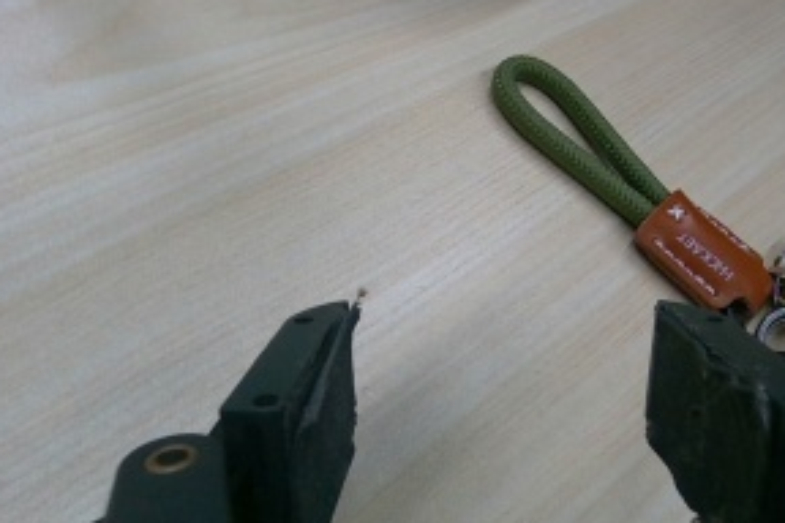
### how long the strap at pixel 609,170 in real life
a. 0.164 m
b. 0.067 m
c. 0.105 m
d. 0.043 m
b

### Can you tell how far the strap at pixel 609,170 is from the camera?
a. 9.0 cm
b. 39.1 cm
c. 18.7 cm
c

